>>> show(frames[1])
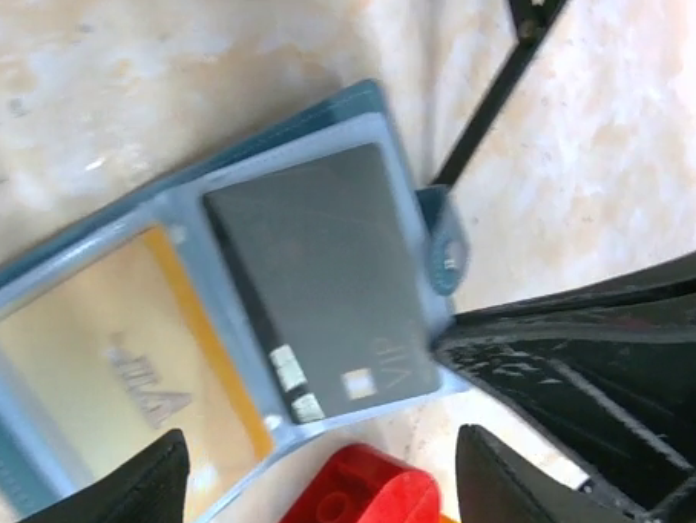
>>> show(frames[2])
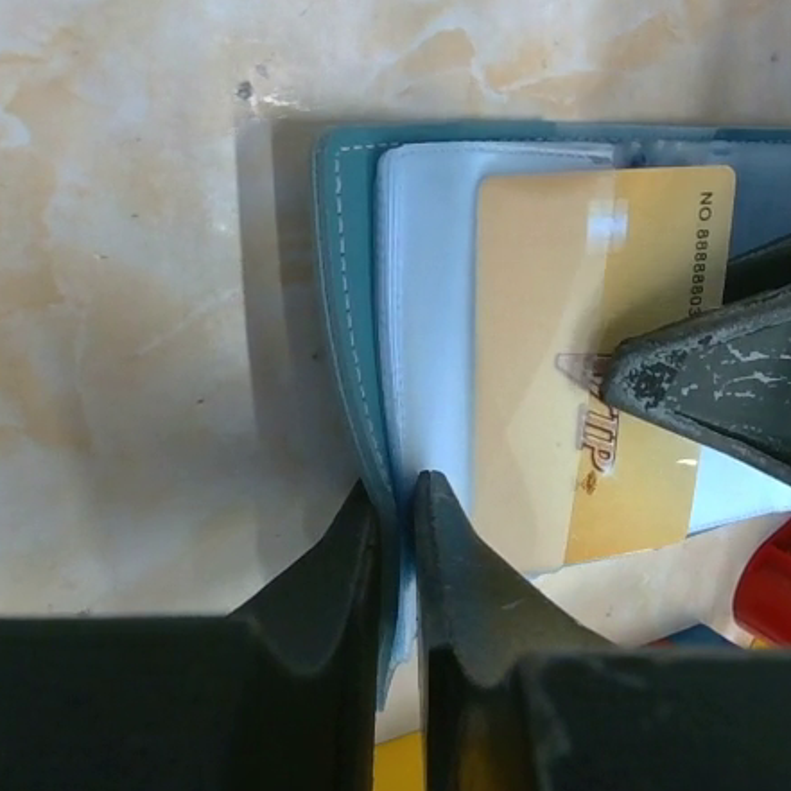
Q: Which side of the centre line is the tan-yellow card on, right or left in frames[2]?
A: Right.
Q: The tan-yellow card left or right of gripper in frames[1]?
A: Left.
